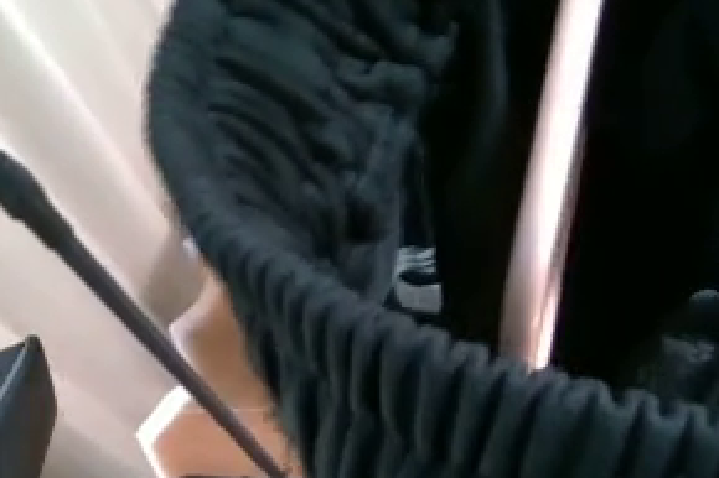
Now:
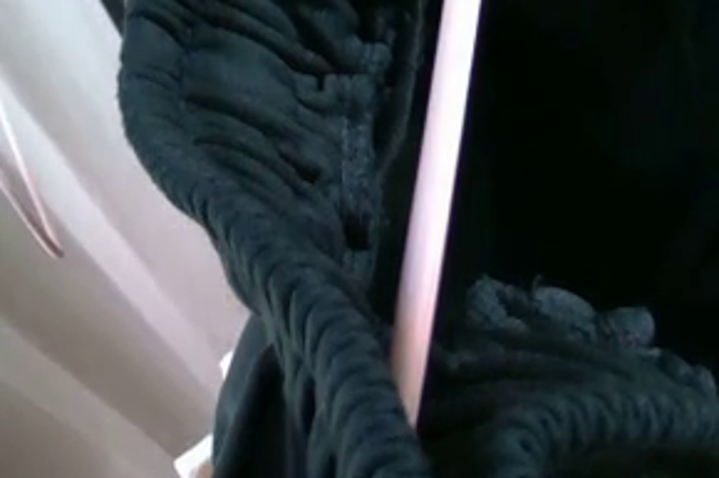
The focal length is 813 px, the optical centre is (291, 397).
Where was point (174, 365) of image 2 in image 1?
[85, 452]
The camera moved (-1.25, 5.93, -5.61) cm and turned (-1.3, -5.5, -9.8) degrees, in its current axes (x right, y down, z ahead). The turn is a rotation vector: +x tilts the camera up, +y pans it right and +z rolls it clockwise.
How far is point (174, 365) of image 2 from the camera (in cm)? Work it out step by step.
In image 1: (85, 452)
Lens distortion: small
Corrected for the turn = (85, 452) rotated by (1.3, 5.5, 9.8) degrees = (161, 404)
Parallax in y = 404 - 365 = 39 px
Pixels from centre = 404 - 397 = 7 px
Depth = (focal length × move down - pixels from centre × move ahead) / parallax = (813 × 5.93 - 7 × (-5.61)) / 39 = (4821.09 - (-39.27)) / 39 = 4860.36 / 39 = 124.6 cm
